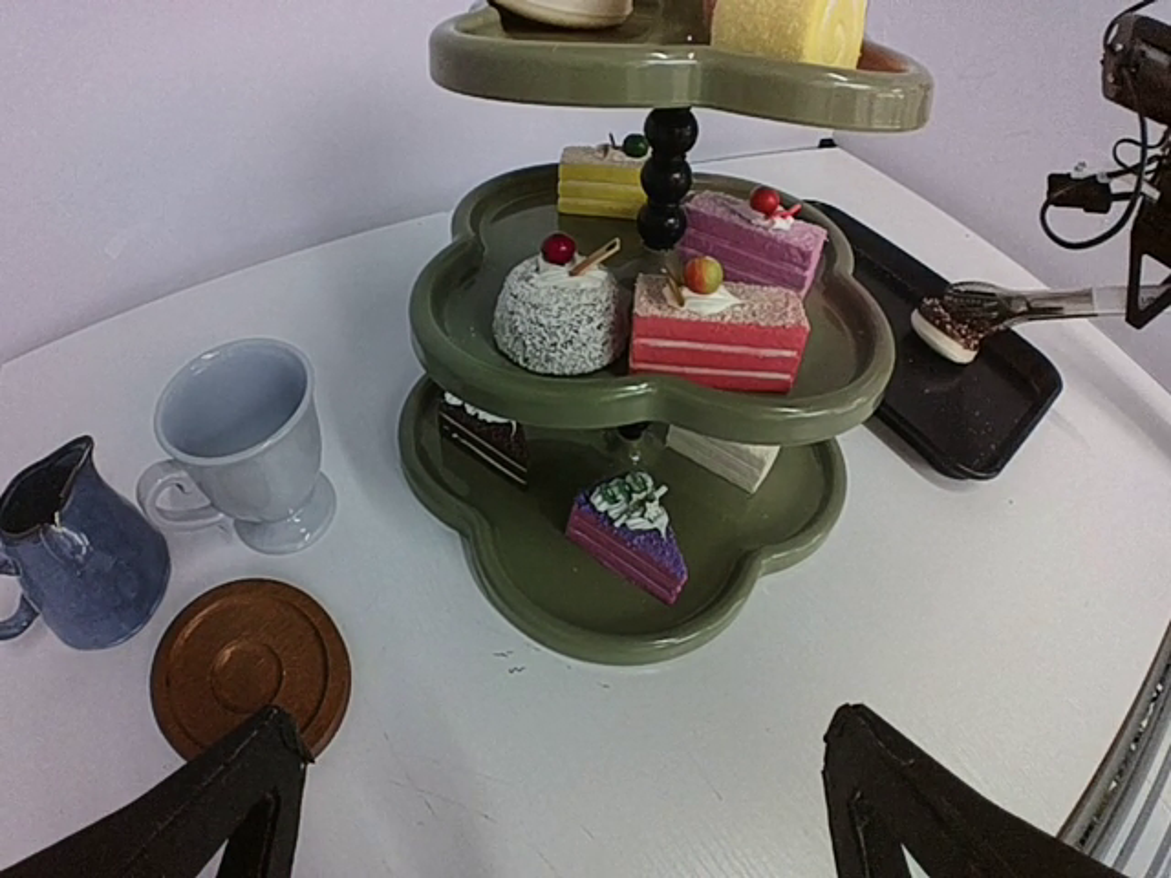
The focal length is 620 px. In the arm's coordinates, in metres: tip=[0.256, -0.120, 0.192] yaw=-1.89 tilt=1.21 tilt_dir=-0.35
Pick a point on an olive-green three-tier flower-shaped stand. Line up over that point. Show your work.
Olive-green three-tier flower-shaped stand: at (655, 63)
Going straight down, the gripper lands at: (536, 849)
Error right in the image ≈ 0.020 m
Error up in the image ≈ 0.147 m
Image right, in the arm's axes = (cos(yaw), sin(yaw)) = (cos(-1.89), sin(-1.89)) = (-0.314, -0.949)
Image up, in the arm's axes = (-sin(yaw), cos(yaw)) = (0.949, -0.314)
Move = error right × image right + error up × image up = 0.020 × (-0.314, -0.949) + 0.147 × (0.949, -0.314) = (0.133, -0.065) m
Goal = tip + move = (0.256, -0.120) + (0.133, -0.065) = (0.389, -0.185) m
Distance to move = √(0.133² + (-0.065)²) = 0.148 m
Lined up before moving (within 0.02 m)? 0.148 ≥ 0.02, so no
